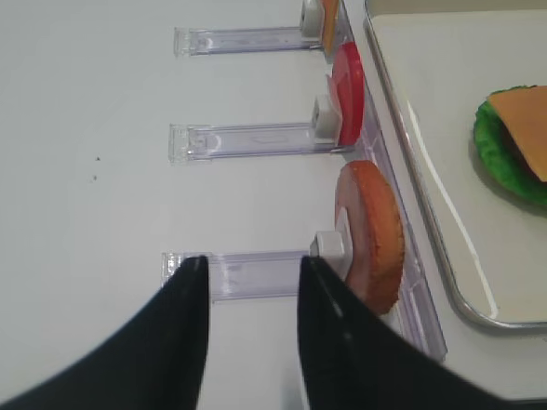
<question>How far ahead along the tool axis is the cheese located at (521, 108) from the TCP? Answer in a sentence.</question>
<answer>In the gripper's forward direction, the gap from the tips to the cheese located at (521, 108) measures 0.251 metres.</answer>
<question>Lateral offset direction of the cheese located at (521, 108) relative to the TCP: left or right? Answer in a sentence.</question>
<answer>In this image, the cheese located at (521, 108) sits on the gripper's right.</answer>
